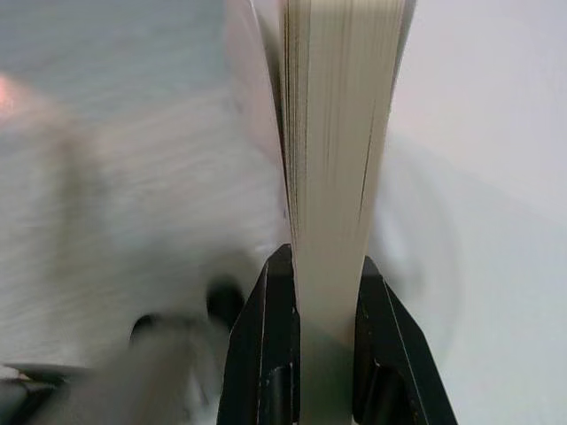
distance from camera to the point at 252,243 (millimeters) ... 676
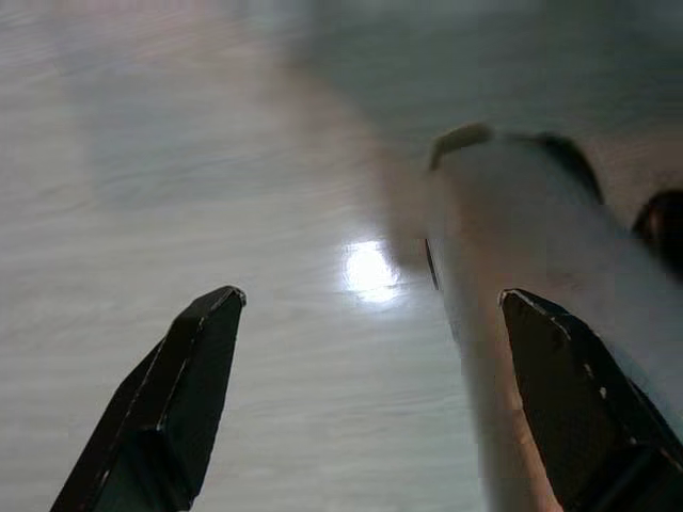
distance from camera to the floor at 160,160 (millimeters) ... 536
